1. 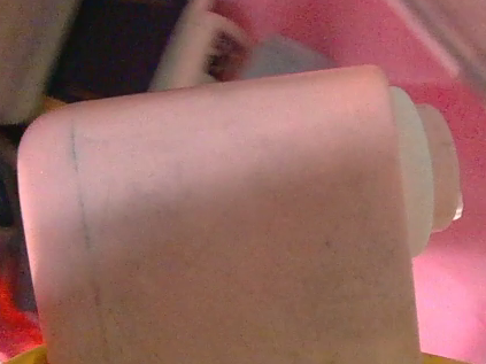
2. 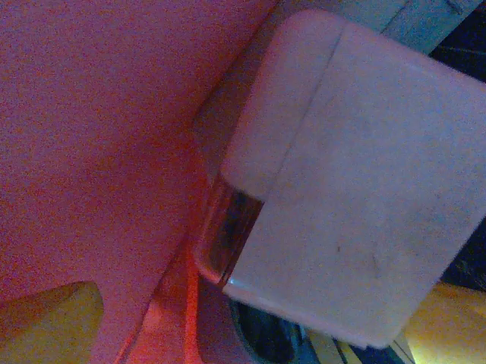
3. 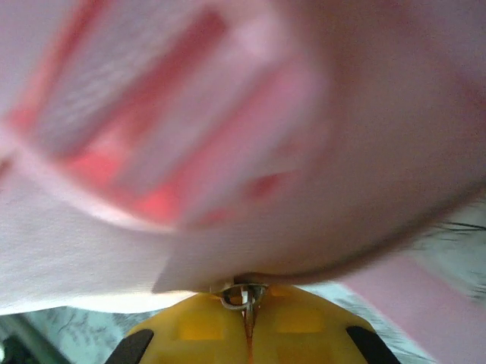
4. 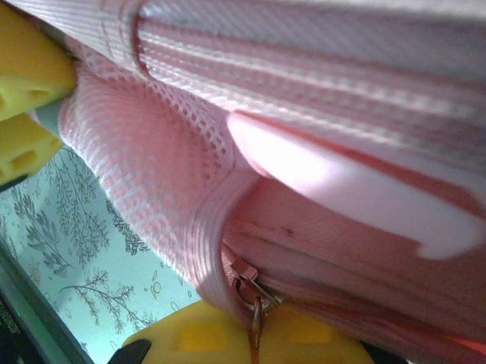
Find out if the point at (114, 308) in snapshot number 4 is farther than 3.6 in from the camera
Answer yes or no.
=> Yes.
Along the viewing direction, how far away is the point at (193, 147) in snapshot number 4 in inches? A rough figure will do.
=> 3 in.
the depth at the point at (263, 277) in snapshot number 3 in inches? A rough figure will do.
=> 4 in.
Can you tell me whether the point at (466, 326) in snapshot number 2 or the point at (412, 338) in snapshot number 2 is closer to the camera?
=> The point at (466, 326) in snapshot number 2.
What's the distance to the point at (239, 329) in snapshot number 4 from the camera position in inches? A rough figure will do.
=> 3 in.
